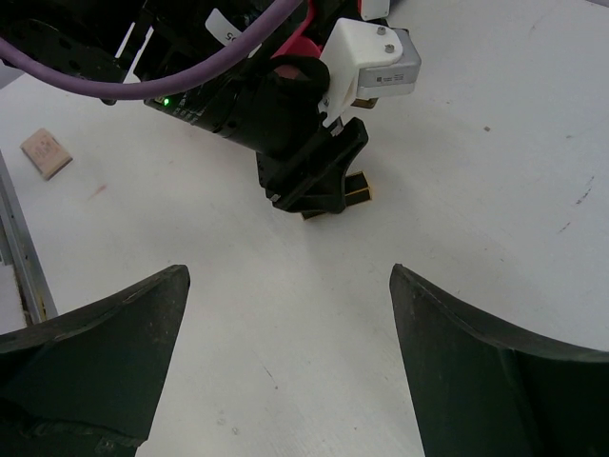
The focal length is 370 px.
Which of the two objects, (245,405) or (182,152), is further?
(182,152)

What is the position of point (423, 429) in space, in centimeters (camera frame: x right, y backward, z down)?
(3.6, -11.1, 5.9)

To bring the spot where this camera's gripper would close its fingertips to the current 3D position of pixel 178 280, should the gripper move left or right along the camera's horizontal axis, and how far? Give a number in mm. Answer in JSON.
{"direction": "left", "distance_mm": 41}

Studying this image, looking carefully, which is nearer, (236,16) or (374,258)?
(236,16)

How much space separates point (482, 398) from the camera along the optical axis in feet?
0.245

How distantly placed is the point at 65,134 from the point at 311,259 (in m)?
0.467

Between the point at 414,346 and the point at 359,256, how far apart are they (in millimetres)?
235

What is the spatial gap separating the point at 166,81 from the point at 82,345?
0.144m

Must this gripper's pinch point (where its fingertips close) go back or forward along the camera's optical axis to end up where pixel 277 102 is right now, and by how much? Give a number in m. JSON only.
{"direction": "forward", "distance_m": 0.108}

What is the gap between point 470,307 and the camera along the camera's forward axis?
3.96 inches

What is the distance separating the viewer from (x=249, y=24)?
190 mm

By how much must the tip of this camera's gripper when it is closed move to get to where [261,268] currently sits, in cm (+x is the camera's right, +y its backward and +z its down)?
(-3.8, -22.6, 1.8)

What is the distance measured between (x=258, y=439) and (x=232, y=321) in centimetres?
10.5

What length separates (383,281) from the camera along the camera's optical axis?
339mm

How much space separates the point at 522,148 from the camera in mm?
365

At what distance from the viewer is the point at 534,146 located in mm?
363

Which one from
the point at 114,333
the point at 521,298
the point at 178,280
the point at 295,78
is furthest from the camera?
the point at 521,298

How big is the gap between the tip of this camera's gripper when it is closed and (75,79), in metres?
0.152

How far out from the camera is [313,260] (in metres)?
0.366

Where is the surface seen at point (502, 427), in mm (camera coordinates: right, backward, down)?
(37, -68, 36)

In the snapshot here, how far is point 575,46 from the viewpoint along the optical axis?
0.406m

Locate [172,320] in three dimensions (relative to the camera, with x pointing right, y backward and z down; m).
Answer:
(-0.048, -0.134, 0.031)

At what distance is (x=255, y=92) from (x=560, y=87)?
33.9 cm

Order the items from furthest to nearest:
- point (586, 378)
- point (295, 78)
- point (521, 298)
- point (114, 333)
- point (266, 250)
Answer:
point (266, 250) → point (521, 298) → point (295, 78) → point (114, 333) → point (586, 378)

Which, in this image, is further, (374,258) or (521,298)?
(374,258)

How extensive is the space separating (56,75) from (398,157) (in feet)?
1.011

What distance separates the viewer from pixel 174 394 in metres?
0.337
